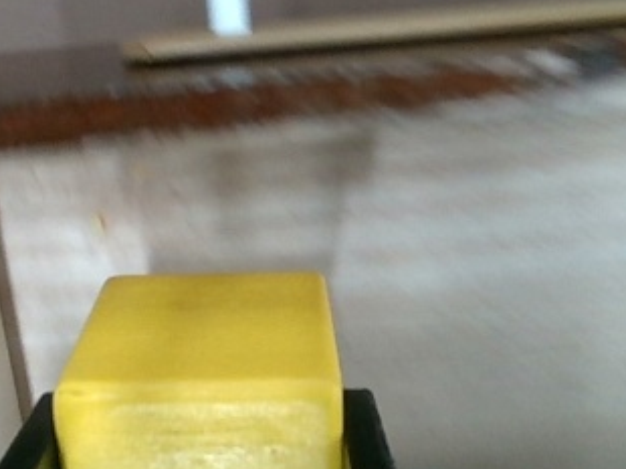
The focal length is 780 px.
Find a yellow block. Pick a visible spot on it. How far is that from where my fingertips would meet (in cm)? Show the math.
Where the fingertips would meet: at (206, 427), depth ≈ 16.4 cm
Yellow block: at (200, 387), depth ≈ 12.7 cm
Forward = object depth - fingertip depth = 12.7 - 16.4 = -3.7 cm
Right of the fingertips ≈ 0.2 cm
Down from the fingertips ≈ -2.0 cm
Distance = sqrt(forward^2 + right^2 + down^2) = sqrt((-3.7)^2 + 0.2^2 + (-2.0)^2) = 4.2 cm
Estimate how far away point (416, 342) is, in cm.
21.5
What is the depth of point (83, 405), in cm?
12.6
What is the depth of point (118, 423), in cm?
12.6
